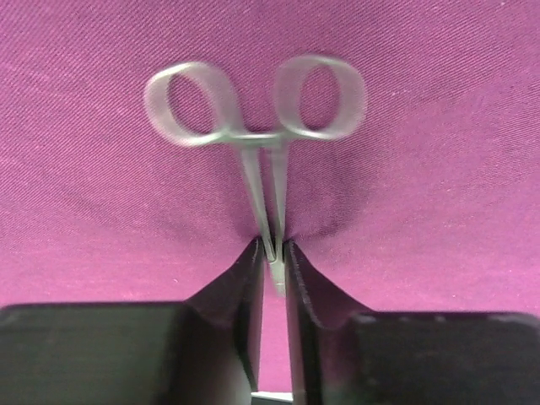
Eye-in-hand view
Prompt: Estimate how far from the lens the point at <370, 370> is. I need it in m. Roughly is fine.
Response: 0.03 metres.

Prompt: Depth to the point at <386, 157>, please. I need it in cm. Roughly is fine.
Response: 11 centimetres.

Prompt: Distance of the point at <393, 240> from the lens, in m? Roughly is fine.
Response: 0.15 metres.

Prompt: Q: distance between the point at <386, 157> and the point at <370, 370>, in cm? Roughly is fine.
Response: 9 centimetres.

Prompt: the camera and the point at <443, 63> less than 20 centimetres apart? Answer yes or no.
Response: Yes.

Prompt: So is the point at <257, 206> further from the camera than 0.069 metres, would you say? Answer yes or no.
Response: Yes.

